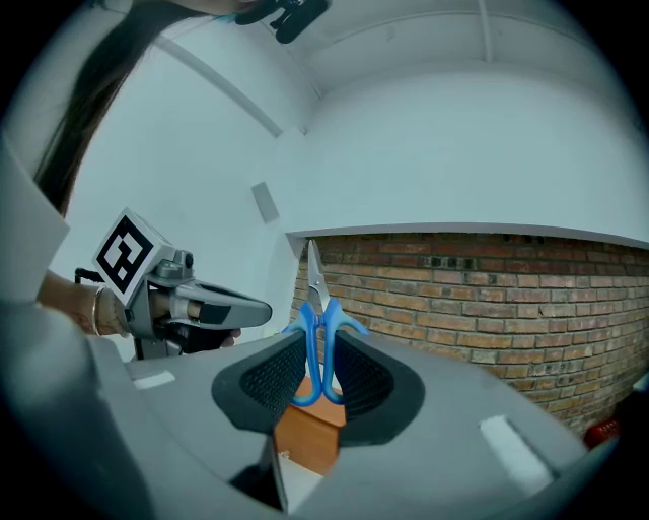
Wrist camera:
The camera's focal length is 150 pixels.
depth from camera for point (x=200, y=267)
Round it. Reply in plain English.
Along the camera's viewing axis, point (x=200, y=267) is 62 cm out.
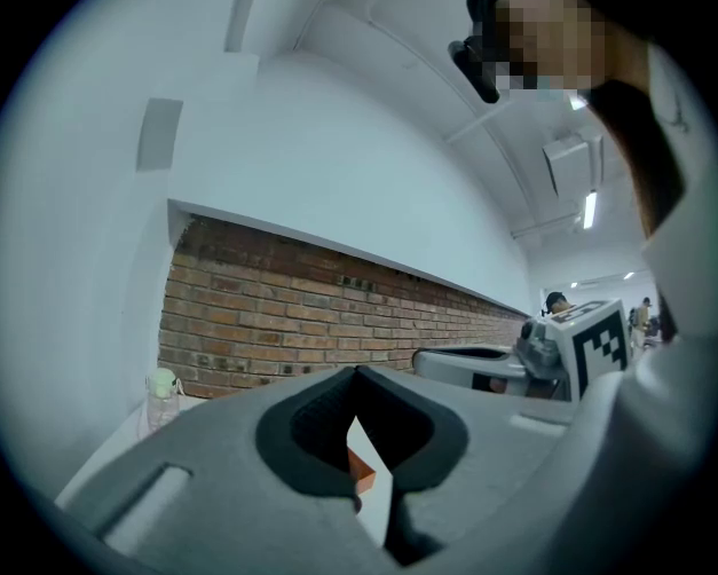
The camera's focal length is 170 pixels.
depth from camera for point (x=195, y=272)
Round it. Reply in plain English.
Along the camera's viewing axis, point (x=195, y=272) is 49 cm out.
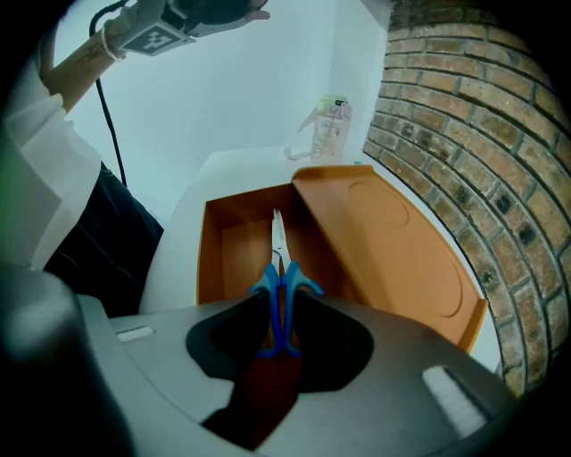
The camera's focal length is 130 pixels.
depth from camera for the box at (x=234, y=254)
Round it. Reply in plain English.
Along the camera's viewing axis, the box at (x=234, y=254) is 17 cm out.
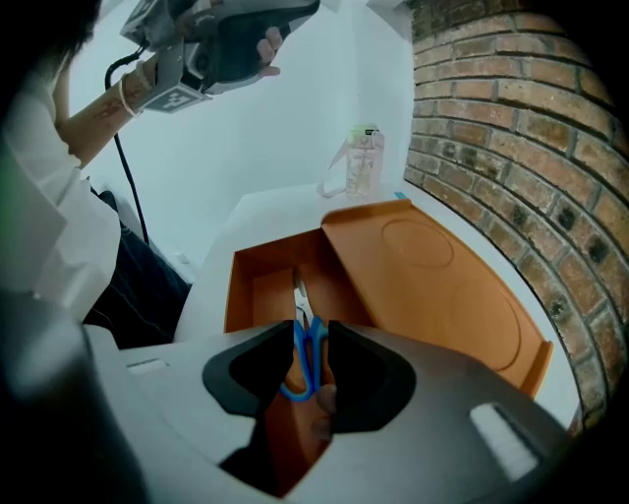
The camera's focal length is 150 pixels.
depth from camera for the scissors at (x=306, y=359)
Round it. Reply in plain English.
Along the camera's viewing axis, the scissors at (x=306, y=359) is 12 cm out.
